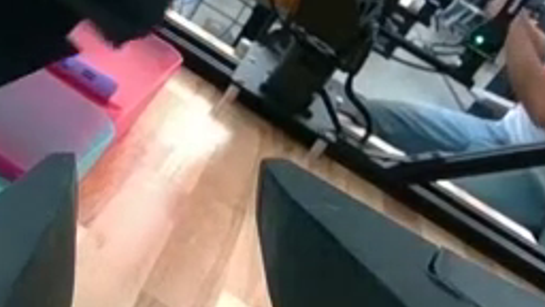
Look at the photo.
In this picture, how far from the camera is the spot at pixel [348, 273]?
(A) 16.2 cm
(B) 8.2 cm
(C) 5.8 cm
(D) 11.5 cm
B
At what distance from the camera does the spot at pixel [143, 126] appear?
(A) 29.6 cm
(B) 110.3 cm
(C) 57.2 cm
C
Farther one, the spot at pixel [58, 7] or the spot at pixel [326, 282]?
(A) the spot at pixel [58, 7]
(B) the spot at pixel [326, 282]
A
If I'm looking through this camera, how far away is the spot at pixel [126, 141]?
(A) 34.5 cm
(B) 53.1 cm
B
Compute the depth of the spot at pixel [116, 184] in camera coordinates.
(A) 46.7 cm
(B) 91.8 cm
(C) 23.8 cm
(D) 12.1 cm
A
